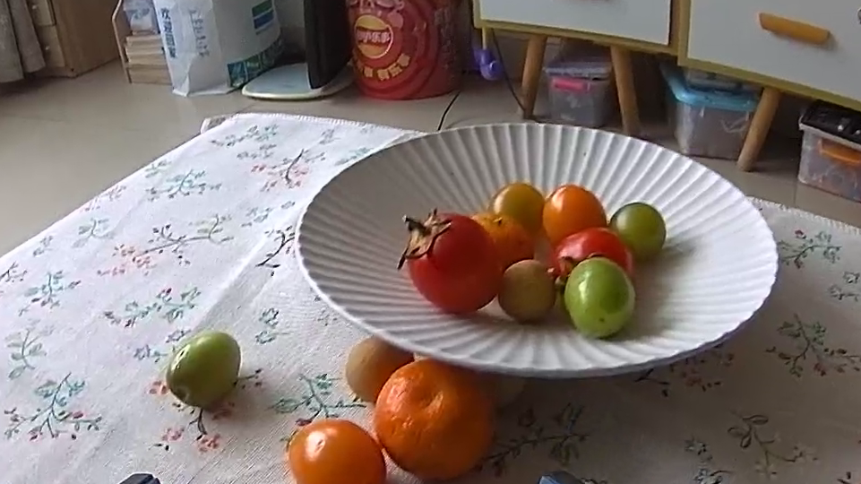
Q1. Would light from a torch held at the green fruit located at (203,367) have to travel left or right across the picture to reach the green tomato located at (636,225)?
A1. right

Q2. After a horizontal flip of the picture, which one should I tell a viewer is the leftmost, the green tomato located at (636,225) or the orange tomato located at (338,463)?
A2. the green tomato

Q3. If the left and right halves of the photo were swapped, would the part of the white plate located at (711,278) end up in the right half?
A3. no

Q4. If someone pokes the left side of the orange tomato located at (338,463) from the camera's perspective, does it slide closer or farther with respect to the green fruit located at (203,367)?
A4. farther

